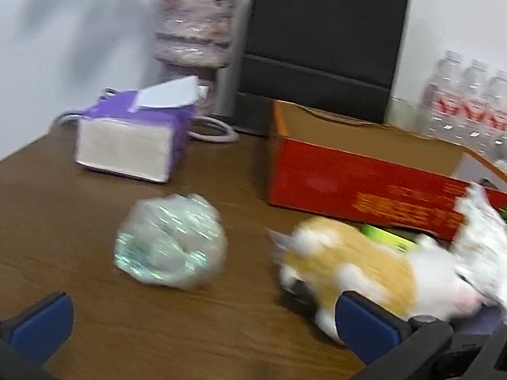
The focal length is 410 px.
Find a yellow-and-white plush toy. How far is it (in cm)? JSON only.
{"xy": [367, 273], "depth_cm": 21.7}
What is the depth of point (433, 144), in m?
0.580
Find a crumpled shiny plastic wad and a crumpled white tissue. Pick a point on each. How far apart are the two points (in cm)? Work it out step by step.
Crumpled shiny plastic wad: at (171, 245), depth ≈ 25.5 cm
Crumpled white tissue: at (488, 251), depth ≈ 23.2 cm
Offset in the image plane ≈ 21.5 cm
Depth offset = 25.5 − 23.2 = 2.3 cm
Distance = √(offset in the image plane² + depth offset²) = √(21.5² + 2.3²) = 21.6 cm
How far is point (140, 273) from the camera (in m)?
0.261
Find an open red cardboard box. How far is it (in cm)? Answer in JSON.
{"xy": [361, 187], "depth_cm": 39.3}
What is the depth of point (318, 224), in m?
0.270
